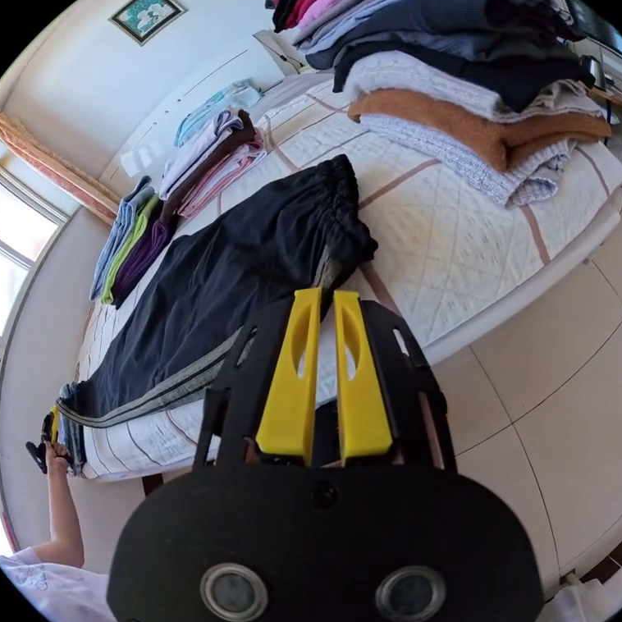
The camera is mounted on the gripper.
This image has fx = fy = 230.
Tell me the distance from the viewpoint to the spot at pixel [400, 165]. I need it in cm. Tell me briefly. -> The estimated depth of the spot at pixel [400, 165] from the camera is 28.2 centimeters.
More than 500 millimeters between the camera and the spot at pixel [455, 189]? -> No
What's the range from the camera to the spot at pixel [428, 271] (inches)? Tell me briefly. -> The spot at pixel [428, 271] appears at a camera distance of 8.9 inches.
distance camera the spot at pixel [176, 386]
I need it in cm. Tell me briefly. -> The distance from the camera to the spot at pixel [176, 386] is 28.5 centimeters.
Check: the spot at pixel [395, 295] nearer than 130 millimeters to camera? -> No
